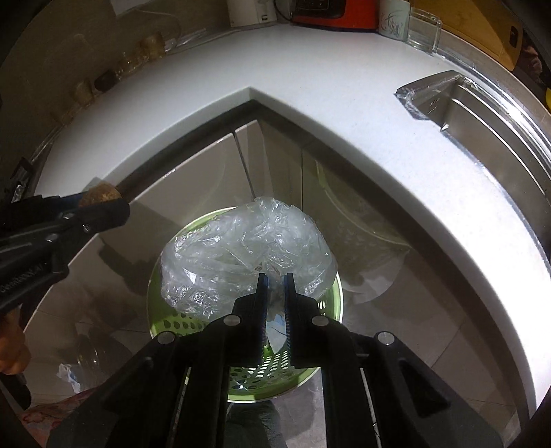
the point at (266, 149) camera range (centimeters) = 28.9
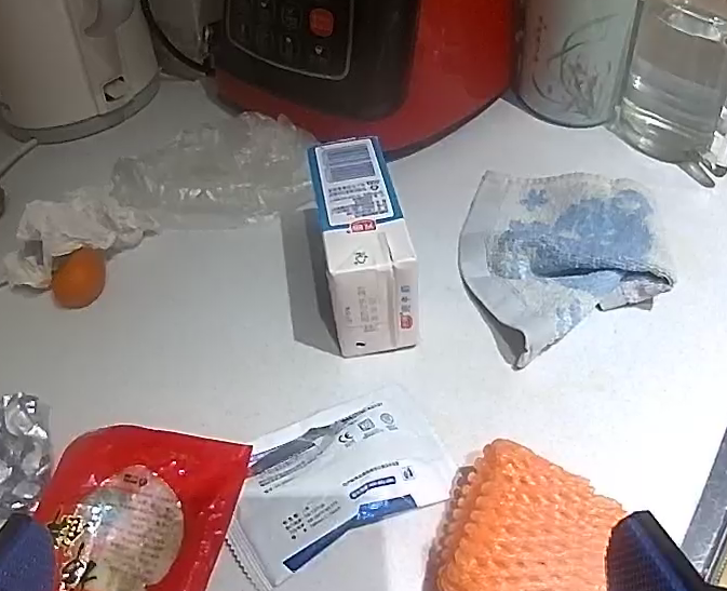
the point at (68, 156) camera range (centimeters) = 49.2
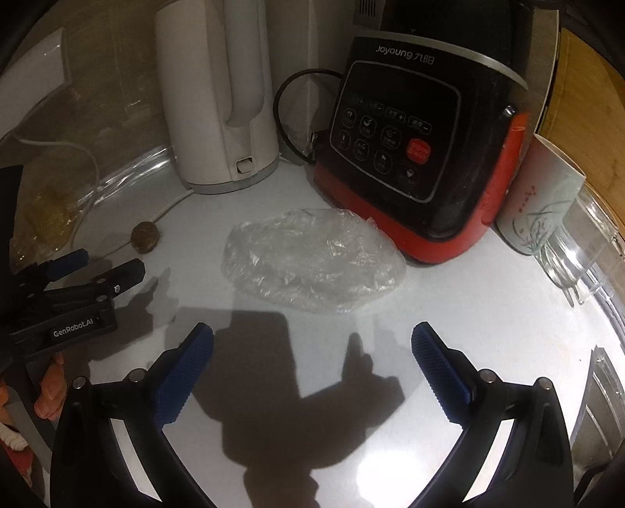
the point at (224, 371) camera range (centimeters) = 15.2
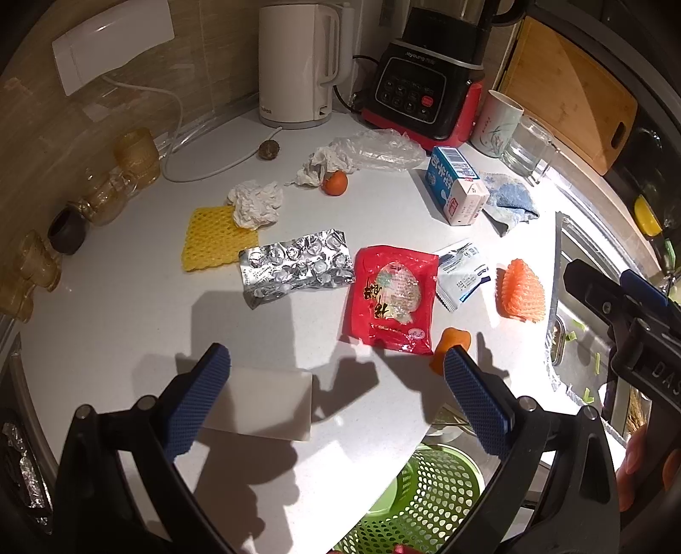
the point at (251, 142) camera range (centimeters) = 40.8
